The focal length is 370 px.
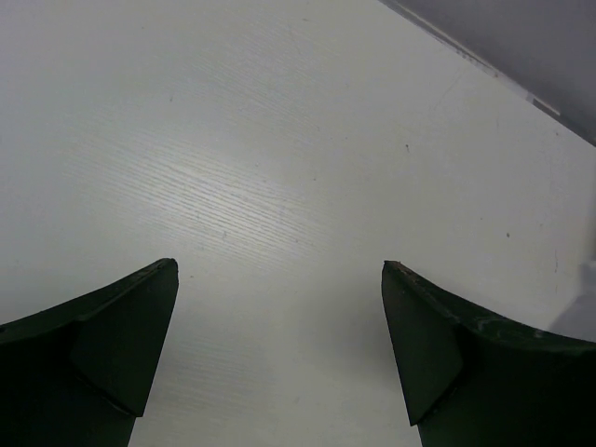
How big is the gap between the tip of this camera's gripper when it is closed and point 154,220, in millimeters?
236

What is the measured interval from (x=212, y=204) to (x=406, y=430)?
35.0 centimetres

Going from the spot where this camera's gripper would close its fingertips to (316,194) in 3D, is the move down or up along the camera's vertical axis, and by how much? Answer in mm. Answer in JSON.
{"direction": "up", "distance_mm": 54}

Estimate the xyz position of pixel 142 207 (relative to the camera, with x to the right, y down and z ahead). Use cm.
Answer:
(-14.1, -1.9, 34.5)

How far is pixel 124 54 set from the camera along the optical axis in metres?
0.350

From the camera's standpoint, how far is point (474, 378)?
0.238ft

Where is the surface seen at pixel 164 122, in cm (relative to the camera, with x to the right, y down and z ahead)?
(-12.5, -10.3, 35.8)

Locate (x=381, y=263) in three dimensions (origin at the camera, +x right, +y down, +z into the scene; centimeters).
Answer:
(10.8, 4.3, 43.8)

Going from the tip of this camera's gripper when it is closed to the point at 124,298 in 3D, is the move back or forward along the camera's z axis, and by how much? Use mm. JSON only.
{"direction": "back", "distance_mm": 46}

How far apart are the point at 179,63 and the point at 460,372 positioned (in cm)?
38.1

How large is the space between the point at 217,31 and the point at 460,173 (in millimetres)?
355

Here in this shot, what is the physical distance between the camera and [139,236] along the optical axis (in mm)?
342

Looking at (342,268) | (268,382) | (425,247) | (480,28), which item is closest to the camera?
(268,382)

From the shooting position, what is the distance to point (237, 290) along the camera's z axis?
37.2cm

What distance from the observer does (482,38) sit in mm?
519

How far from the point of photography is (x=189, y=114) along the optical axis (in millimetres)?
368

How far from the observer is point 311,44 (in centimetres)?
42.6

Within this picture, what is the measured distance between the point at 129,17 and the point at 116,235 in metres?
0.214

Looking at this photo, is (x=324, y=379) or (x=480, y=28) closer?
(x=324, y=379)

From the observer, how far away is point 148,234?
0.345 meters

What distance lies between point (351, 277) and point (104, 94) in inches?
12.45

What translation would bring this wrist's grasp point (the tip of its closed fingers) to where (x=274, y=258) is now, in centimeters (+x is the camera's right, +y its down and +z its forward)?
(-1.2, 1.7, 24.0)

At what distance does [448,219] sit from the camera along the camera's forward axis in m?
0.482

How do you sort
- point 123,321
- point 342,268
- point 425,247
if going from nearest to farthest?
point 123,321 → point 342,268 → point 425,247

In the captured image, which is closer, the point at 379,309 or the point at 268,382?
the point at 268,382

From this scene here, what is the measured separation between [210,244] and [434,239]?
0.934ft
